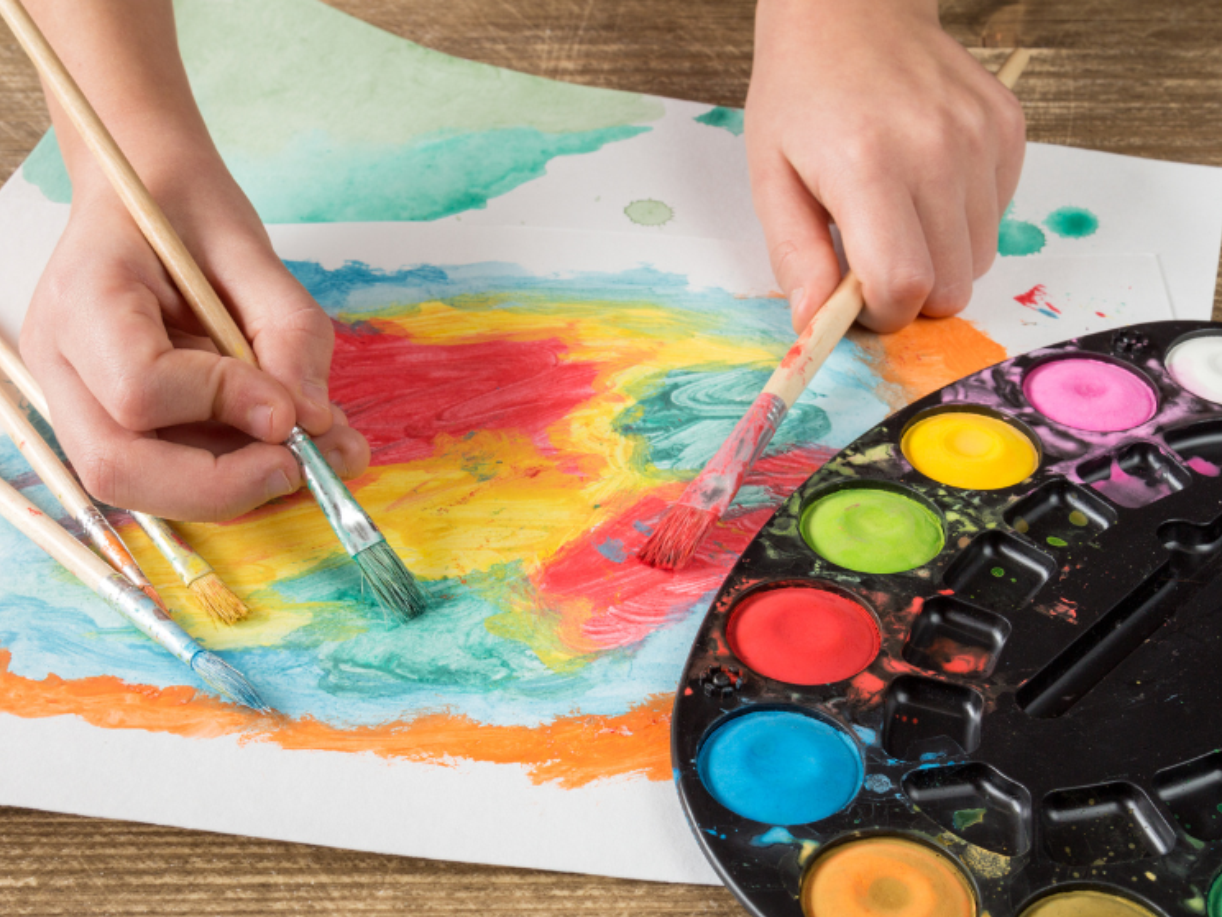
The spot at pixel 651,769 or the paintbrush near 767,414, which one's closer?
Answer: The spot at pixel 651,769, I think.
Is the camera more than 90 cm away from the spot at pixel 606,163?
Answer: no
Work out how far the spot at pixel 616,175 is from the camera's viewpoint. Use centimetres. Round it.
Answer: About 53 cm.
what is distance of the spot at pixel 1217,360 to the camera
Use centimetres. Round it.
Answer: The camera is 42 cm from the spot at pixel 1217,360.
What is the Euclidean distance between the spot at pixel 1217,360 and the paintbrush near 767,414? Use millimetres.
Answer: 120 mm or so.
